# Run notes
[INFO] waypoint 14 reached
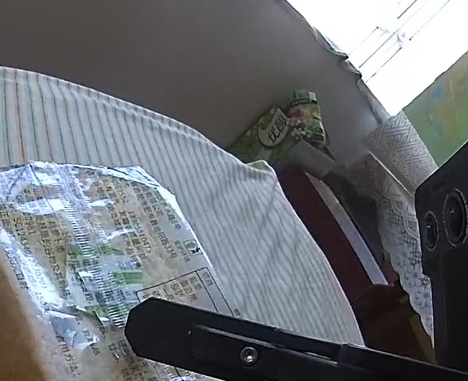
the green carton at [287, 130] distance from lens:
96.5 centimetres
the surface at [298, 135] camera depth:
92.3 centimetres
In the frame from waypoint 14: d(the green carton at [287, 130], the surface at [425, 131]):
60.2 centimetres
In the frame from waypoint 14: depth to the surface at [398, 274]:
121.8 centimetres
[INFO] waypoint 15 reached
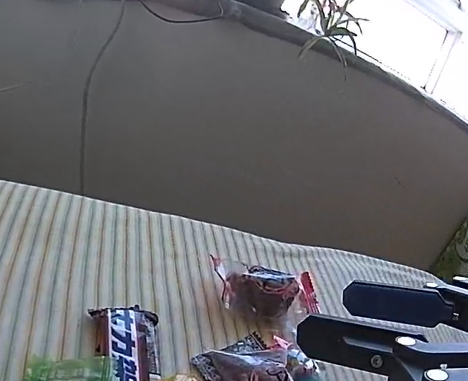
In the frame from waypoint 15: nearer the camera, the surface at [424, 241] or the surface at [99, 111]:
the surface at [99, 111]
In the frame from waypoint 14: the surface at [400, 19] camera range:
202.4 centimetres
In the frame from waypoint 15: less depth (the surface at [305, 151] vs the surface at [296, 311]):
the surface at [296, 311]
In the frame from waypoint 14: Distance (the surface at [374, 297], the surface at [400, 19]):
164.7 centimetres
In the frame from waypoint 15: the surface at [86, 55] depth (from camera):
60.7 centimetres
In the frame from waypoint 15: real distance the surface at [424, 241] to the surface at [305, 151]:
43.5 centimetres
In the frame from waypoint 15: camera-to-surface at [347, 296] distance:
22.8 centimetres
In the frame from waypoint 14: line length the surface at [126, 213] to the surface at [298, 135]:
79.0 centimetres
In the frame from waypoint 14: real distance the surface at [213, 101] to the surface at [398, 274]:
72.8 centimetres
